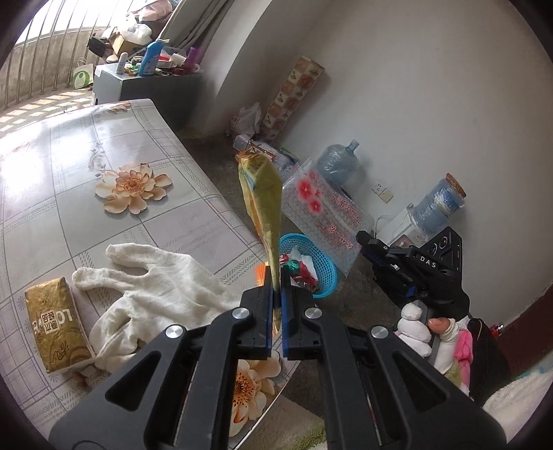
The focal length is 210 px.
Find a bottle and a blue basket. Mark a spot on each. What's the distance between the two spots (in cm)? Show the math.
Bottle: pixel (337, 163), depth ≈ 134.9 cm
Blue basket: pixel (325, 269), depth ≈ 77.6 cm
Gap in the image plane ≈ 60.7 cm
Depth gap = 134.9 − 77.6 = 57.3 cm
Straight-line distance = √(gap in the image plane² + depth gap²) = √(60.7² + 57.3²) = 83.5 cm
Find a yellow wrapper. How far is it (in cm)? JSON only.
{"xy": [260, 178], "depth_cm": 8.5}
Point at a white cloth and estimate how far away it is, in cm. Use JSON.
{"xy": [177, 289], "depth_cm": 18.3}
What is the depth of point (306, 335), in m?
0.070
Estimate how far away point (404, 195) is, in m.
1.444
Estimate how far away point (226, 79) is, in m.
1.070
